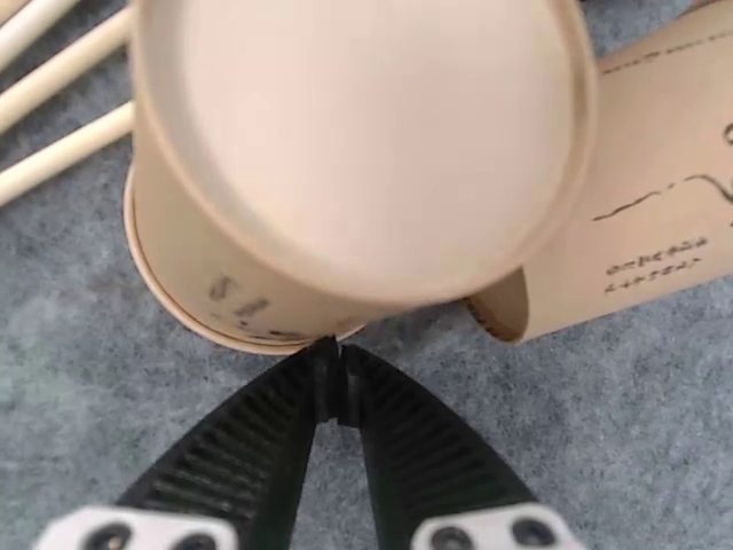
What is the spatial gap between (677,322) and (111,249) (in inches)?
7.10

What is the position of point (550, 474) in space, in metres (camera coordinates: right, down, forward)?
(0.054, 0.063, 0.163)

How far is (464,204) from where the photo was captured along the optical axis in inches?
2.71

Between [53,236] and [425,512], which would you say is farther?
[53,236]

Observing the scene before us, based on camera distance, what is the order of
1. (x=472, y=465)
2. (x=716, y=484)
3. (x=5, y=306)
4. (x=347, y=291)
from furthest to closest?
(x=716, y=484) > (x=5, y=306) > (x=472, y=465) > (x=347, y=291)

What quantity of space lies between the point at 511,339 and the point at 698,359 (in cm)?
10.1

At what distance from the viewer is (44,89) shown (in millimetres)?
120

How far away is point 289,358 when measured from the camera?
119mm

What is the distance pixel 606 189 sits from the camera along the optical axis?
0.10m

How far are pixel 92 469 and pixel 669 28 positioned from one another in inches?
6.71

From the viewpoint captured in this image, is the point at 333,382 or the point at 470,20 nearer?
the point at 470,20

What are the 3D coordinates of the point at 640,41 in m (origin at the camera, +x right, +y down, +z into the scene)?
(0.062, -0.055, 0.122)

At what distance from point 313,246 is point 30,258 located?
0.300ft

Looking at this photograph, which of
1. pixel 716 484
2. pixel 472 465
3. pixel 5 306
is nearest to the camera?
pixel 472 465

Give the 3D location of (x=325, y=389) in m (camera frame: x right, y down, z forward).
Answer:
(-0.012, 0.025, 0.114)

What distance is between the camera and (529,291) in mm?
106

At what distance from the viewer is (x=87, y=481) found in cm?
12.1

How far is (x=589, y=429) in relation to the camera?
0.17 metres

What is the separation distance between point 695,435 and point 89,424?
19.2 centimetres

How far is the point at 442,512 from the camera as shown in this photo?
0.267 feet

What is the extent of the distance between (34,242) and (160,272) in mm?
35

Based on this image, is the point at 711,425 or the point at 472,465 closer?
the point at 472,465

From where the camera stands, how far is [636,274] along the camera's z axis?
11.1 cm
